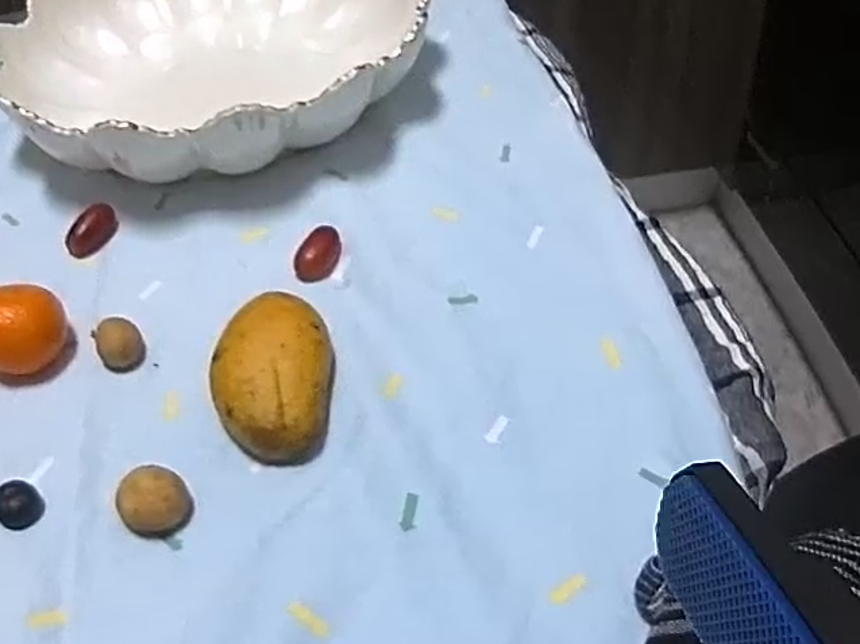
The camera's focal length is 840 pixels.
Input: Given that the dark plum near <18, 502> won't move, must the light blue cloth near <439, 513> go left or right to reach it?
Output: Left.
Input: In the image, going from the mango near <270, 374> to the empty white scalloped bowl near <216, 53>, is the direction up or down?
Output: Up.
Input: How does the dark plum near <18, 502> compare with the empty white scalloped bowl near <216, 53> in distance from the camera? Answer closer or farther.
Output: Closer.
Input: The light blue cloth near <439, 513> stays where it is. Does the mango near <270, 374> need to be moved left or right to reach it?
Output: Right.
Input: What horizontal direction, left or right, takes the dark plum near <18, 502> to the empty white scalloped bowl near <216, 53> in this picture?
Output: Right.
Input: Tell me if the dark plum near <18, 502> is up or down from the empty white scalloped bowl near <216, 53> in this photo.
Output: Down.
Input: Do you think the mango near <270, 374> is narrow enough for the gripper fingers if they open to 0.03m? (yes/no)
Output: No.
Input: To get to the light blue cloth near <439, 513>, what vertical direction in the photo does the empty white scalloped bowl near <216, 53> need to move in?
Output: Down.
